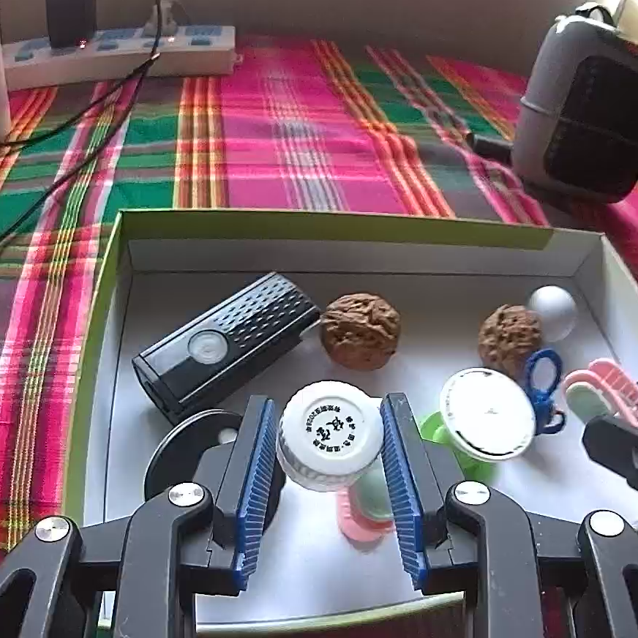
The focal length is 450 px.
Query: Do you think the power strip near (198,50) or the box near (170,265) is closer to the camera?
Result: The box.
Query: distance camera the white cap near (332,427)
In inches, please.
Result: 4.3 in.
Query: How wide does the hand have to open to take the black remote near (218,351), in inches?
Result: 1.1 in.
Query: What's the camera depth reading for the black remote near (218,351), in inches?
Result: 5.6 in.
